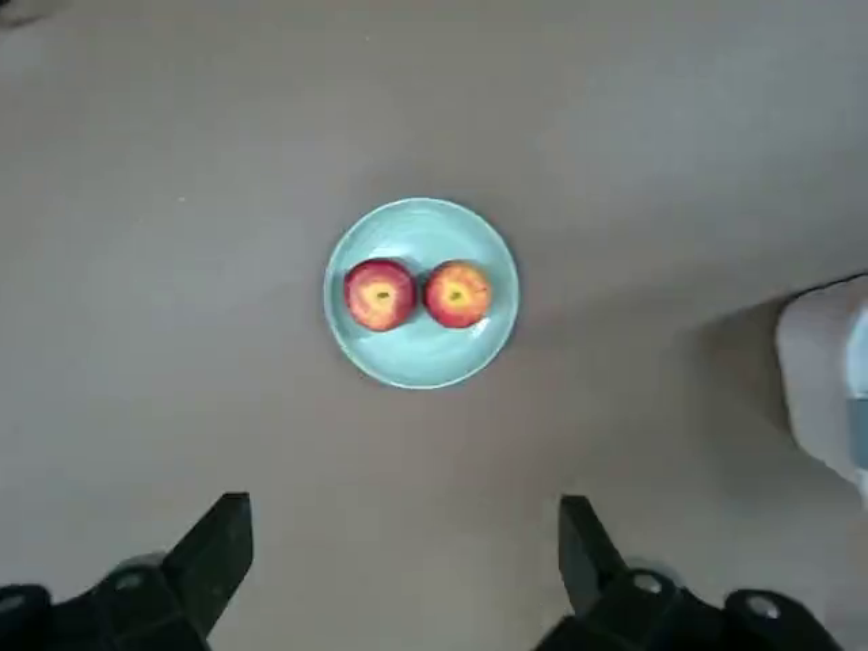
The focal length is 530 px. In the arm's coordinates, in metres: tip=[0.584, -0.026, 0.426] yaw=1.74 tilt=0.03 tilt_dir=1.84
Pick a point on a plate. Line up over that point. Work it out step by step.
Plate: at (423, 358)
Going straight down, the gripper lands at: (424, 332)
Offset right in the picture: about 0.000 m
Offset up in the picture: about -0.028 m
Picture right, in the arm's axes = (cos(yaw), sin(yaw)) = (cos(1.74), sin(1.74)) = (-0.168, 0.986)
Picture up, in the arm's axes = (-sin(yaw), cos(yaw)) = (-0.986, -0.168)
Move = offset right * picture right + offset up * picture up = 0.000 * (-0.168, 0.986) + (-0.028) * (-0.986, -0.168) = (0.028, 0.005) m
New position = tip + move = (0.584, -0.026) + (0.028, 0.005) = (0.612, -0.021) m
Length of the move = sqrt(0.028^2 + 0.005^2) = 0.028 m
Lined up already (within 0.02 m)? 0.028 >= 0.02, so no
